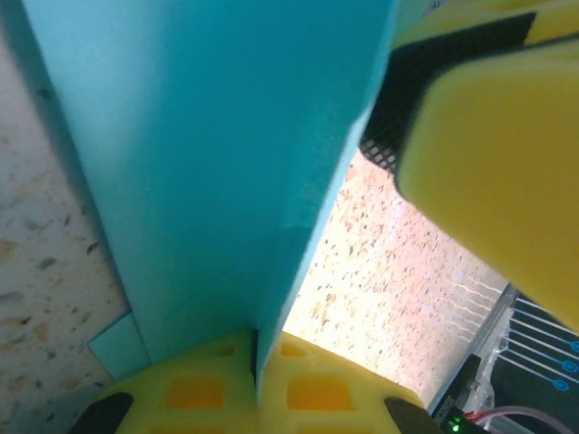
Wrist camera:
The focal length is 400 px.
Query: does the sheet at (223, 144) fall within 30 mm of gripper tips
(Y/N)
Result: N
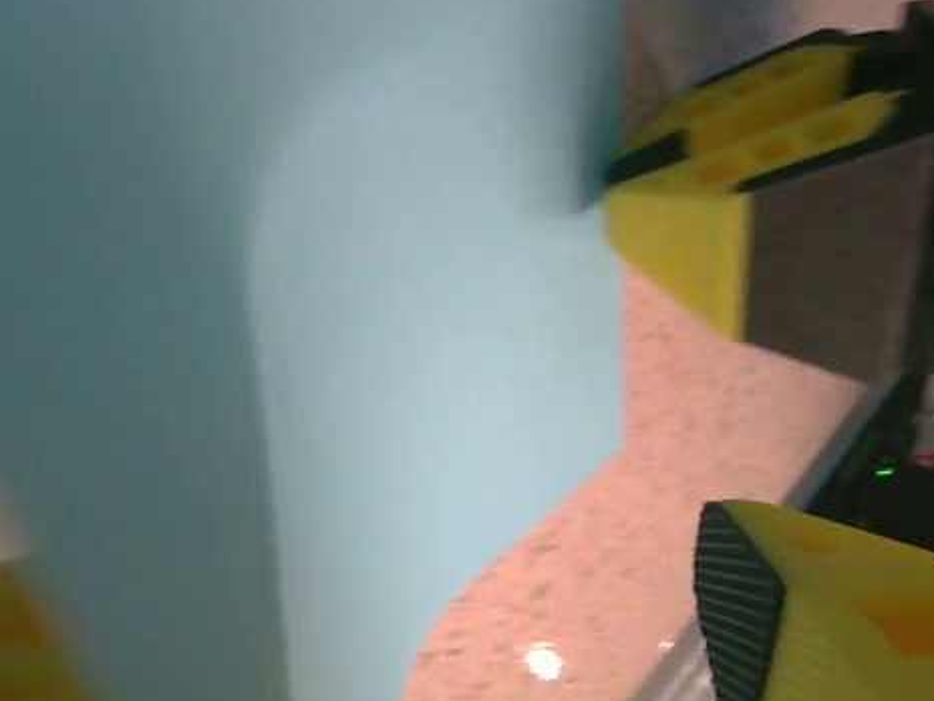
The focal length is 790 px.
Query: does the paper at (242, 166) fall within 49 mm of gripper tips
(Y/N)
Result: N
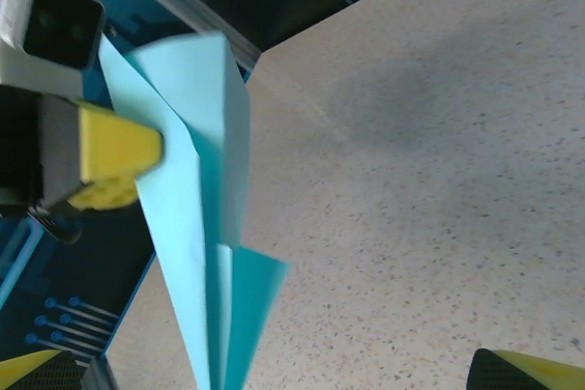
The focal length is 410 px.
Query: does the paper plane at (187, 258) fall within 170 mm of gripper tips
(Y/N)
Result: Y
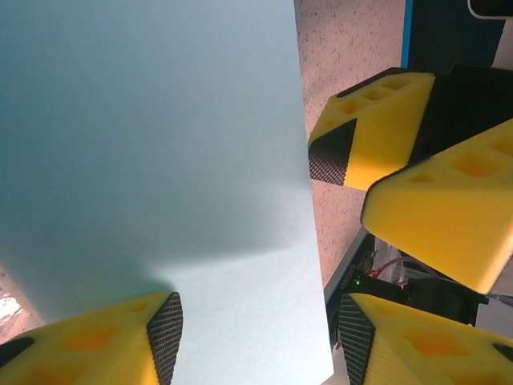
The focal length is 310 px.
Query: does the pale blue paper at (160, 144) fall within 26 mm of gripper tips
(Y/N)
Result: N
